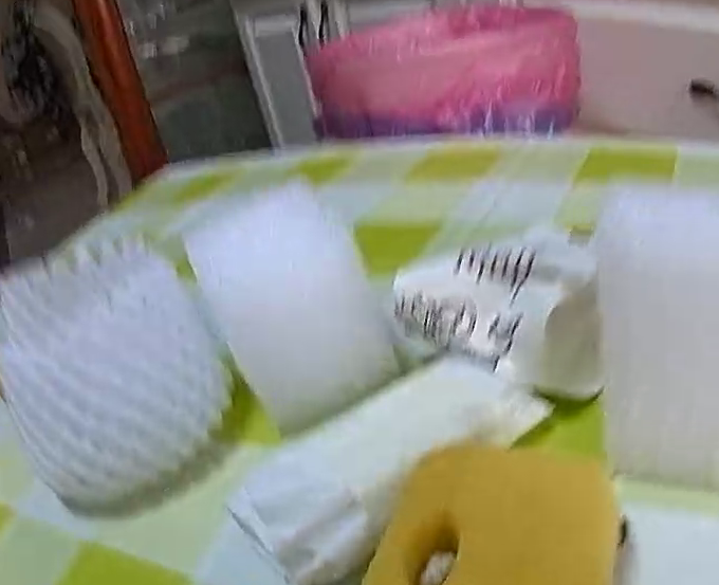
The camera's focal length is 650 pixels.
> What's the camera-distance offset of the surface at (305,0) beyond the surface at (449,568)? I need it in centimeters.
I'd say 91.1 cm.
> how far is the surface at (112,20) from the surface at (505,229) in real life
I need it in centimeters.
131.6 cm or so.
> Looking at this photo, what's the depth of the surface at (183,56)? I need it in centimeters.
The camera is 149.7 cm from the surface at (183,56).
